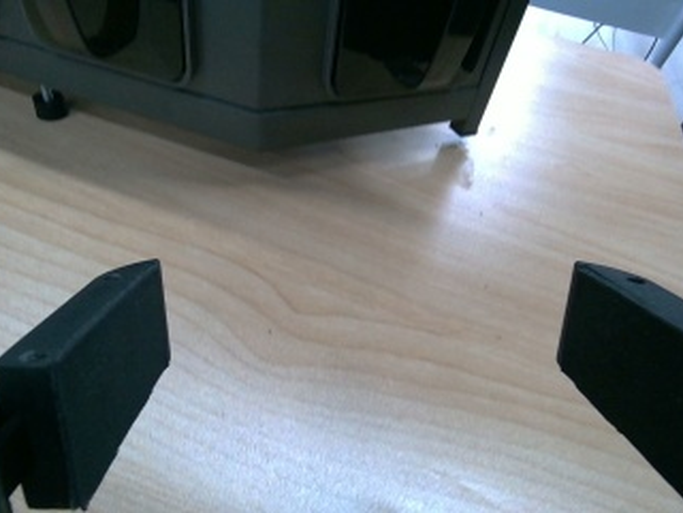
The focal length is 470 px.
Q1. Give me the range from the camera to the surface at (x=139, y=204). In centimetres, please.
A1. 21.0

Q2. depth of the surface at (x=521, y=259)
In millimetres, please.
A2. 224

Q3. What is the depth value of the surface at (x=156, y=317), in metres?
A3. 0.092

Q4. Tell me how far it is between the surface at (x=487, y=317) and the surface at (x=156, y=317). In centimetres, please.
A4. 14.5

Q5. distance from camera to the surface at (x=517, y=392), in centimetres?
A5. 17.7

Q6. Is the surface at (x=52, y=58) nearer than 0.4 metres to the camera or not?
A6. yes

